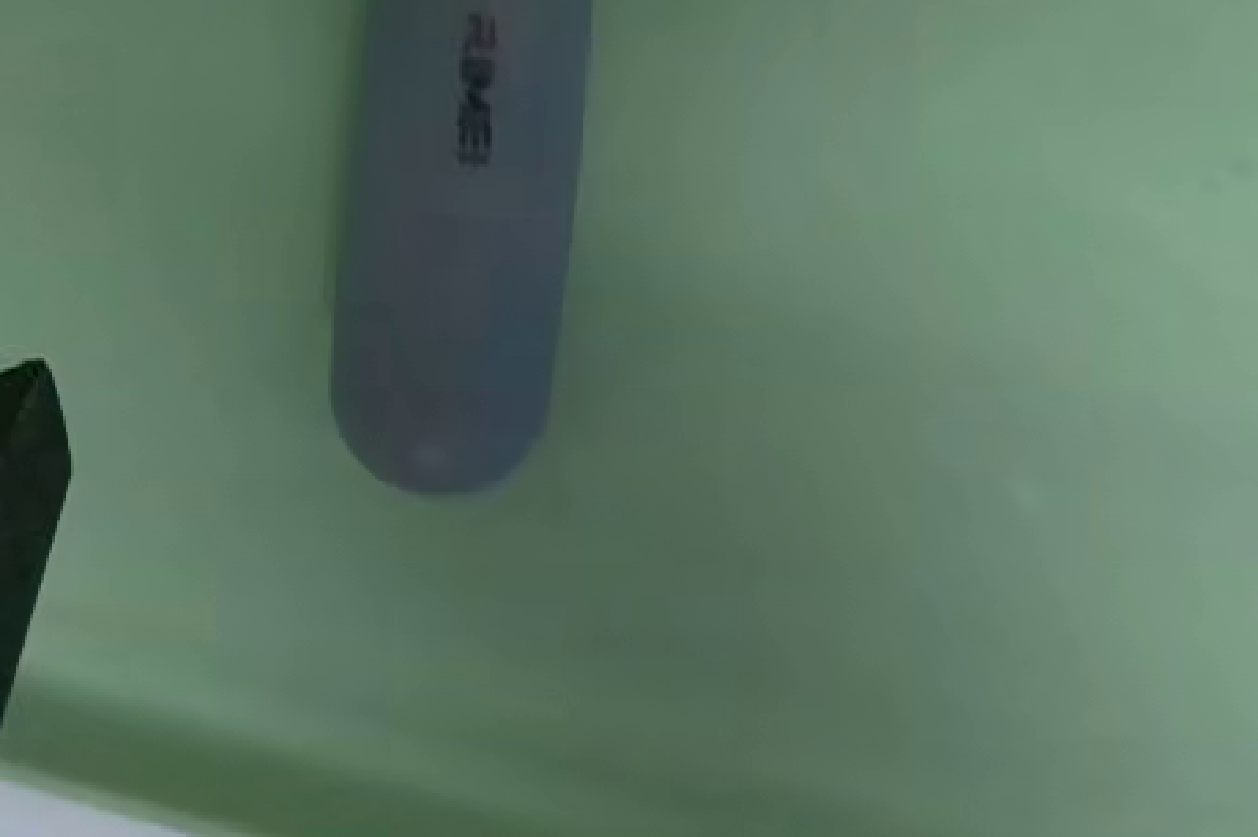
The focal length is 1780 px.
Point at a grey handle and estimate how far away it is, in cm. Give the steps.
Location: (474, 64)
Endpoints: (368, 47), (585, 71)
Size in the image = √((585 − 368)² + (71 − 47)²) = 218 px
Actual size ≈ 2.1 cm
Depth = focal length × actual size ÷ size in the image = 1780 × 2.1 ÷ 218 = 17.1 cm
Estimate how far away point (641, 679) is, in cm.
21.7
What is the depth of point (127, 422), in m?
0.20
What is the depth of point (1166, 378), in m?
0.20
